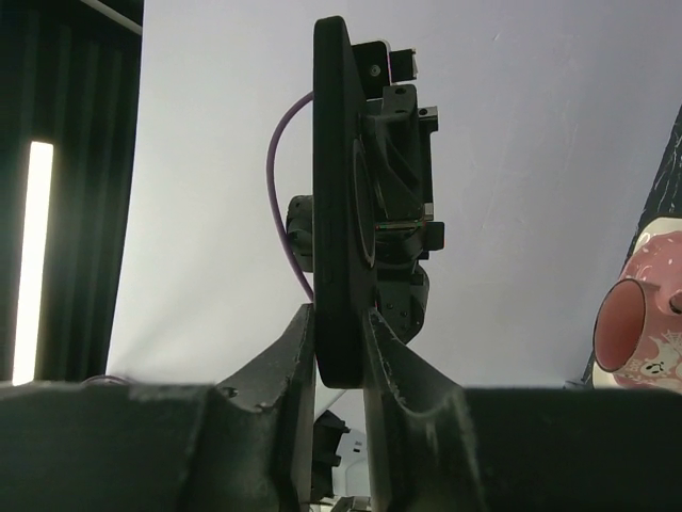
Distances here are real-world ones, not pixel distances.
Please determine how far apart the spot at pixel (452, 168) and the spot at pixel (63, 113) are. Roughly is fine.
~215 cm
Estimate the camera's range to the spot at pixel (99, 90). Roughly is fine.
~221 cm
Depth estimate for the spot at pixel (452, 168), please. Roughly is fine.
~72 cm
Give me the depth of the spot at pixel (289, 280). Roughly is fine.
~82 cm
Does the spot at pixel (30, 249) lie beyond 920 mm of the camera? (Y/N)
Y
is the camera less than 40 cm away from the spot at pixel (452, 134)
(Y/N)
N
